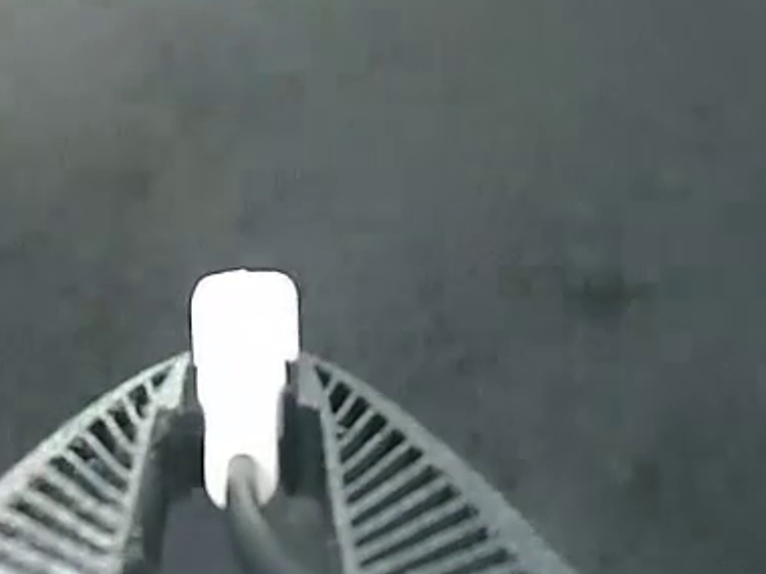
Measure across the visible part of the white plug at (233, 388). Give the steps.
Real size ≈ 1.2 cm
Edges: (196, 388), (283, 388)
Size in pixels = 283 − 196 = 87 px
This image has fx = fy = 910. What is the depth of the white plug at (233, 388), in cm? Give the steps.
Distance = focal length × real size / size in pixels = 910 × 1.2 / 87 = 12.6 cm
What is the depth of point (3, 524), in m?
0.092
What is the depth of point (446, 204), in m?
0.270
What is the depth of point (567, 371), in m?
0.234
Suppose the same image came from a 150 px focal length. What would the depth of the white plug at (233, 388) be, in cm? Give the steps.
Distance = focal length × real size / size in pixels = 150 × 1.2 / 87 = 2.1 cm
